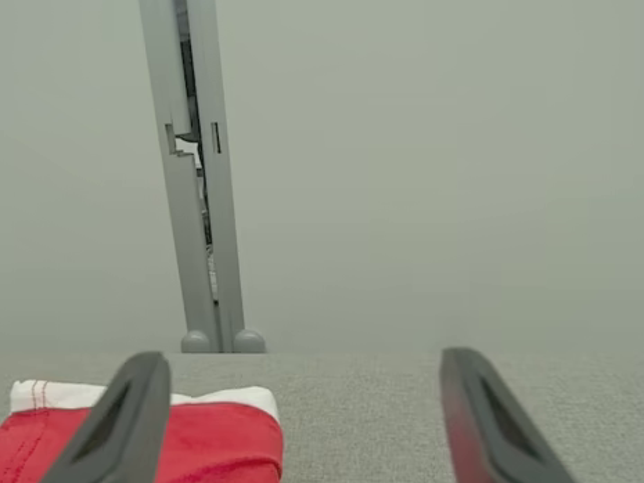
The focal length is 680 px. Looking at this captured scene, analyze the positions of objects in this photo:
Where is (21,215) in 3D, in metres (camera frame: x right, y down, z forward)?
(-0.375, -0.033, 0.840)

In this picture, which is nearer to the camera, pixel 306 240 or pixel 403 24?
pixel 403 24

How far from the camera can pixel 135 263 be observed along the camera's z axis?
849mm

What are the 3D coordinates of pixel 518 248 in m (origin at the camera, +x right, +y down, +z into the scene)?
(0.227, 0.010, 0.812)

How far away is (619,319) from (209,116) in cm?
53.6

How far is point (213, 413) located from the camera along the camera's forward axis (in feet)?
0.972

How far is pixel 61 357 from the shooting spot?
52.0 cm

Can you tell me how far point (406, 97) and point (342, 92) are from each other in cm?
6.9

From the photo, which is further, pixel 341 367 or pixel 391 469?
pixel 341 367

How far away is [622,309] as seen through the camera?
825 millimetres

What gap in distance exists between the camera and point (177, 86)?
78.8 cm

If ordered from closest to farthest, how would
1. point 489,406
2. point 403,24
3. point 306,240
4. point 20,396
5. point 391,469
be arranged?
1. point 489,406
2. point 20,396
3. point 391,469
4. point 403,24
5. point 306,240

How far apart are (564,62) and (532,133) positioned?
76 millimetres

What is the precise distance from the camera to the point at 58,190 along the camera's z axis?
2.716 feet

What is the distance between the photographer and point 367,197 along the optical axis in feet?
2.650

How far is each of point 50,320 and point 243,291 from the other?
0.264 metres

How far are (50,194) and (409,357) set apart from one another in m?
0.526

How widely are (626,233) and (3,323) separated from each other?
2.568 feet

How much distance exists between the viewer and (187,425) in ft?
0.950

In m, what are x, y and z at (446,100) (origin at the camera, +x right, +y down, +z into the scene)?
(0.134, -0.150, 0.771)

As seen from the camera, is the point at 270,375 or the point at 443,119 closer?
the point at 270,375

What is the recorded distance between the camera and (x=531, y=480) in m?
0.081

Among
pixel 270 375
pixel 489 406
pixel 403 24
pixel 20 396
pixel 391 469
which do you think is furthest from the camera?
pixel 403 24
